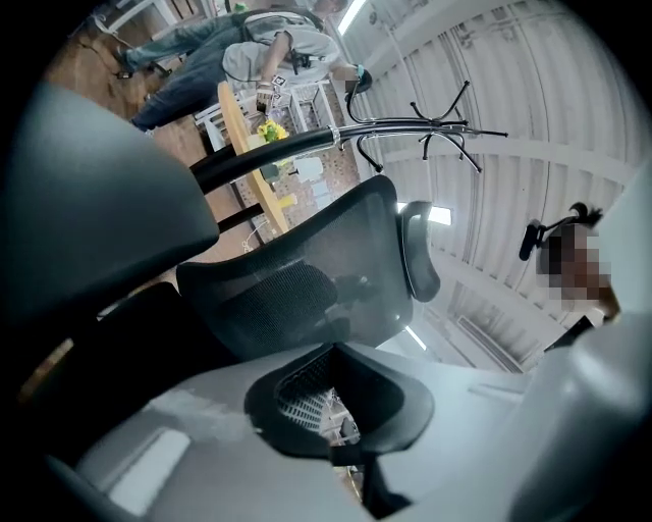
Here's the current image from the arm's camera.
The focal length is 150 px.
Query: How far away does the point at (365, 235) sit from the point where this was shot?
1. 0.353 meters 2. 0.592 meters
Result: 1
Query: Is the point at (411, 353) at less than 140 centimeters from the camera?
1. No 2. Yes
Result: 1
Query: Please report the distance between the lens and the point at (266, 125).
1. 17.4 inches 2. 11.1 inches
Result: 1
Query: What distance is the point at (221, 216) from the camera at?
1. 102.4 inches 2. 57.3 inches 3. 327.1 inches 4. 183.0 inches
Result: 2
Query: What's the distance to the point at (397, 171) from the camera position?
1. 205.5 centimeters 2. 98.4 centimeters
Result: 1
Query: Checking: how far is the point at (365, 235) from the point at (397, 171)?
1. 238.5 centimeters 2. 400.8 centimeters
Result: 1
